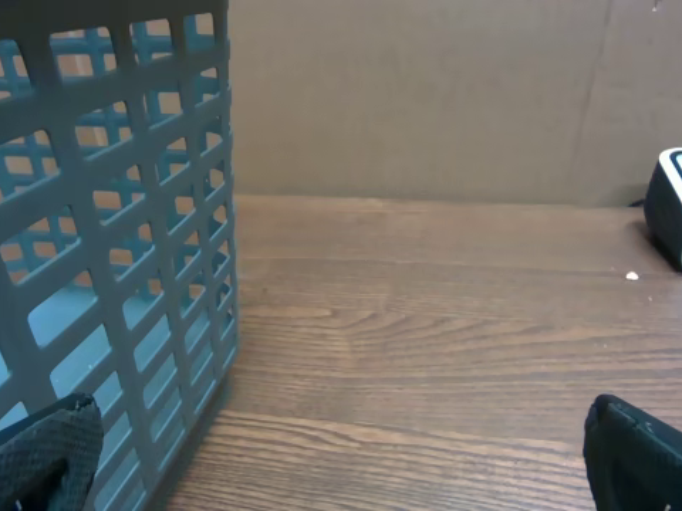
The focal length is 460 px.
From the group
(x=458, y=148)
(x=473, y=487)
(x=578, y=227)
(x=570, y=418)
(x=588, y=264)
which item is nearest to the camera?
(x=473, y=487)

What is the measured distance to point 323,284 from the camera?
44.8 centimetres

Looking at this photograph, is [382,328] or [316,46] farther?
[316,46]

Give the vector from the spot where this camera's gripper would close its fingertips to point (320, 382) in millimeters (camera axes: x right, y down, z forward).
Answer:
(-14, 59, 241)

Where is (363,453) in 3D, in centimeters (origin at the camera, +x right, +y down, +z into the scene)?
(1.4, 12.2, 28.4)

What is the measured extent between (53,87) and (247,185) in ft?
1.79

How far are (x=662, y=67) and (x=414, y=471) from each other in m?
0.51

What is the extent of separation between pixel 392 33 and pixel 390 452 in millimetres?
458

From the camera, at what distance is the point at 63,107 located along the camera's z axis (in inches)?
5.02

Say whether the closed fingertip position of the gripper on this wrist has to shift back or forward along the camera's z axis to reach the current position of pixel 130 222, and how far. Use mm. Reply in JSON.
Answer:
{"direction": "forward", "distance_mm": 70}

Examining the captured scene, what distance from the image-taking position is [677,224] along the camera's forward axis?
44.4cm

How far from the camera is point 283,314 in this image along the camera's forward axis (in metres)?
0.41

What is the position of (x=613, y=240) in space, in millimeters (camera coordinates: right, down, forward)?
(299, -16, 505)

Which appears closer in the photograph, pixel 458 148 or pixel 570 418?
pixel 570 418

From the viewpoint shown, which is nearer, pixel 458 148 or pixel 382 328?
pixel 382 328

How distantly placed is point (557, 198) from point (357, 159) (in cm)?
26.3

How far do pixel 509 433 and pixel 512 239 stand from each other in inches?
10.61

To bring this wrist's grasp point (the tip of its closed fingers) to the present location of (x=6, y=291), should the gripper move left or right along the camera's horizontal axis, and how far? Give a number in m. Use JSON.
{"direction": "left", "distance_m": 0.086}

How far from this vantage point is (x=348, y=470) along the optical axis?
0.27 metres

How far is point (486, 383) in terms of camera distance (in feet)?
1.08

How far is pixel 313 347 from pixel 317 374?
0.102 ft

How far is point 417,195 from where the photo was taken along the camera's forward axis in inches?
24.57

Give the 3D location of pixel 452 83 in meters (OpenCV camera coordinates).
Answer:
(0.133, -0.206, 0.550)

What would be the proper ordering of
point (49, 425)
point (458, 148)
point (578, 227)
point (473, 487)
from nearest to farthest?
point (49, 425) → point (473, 487) → point (578, 227) → point (458, 148)

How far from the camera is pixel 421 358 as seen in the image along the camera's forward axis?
355 millimetres

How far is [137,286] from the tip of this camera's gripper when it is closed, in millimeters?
114

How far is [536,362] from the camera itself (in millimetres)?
346
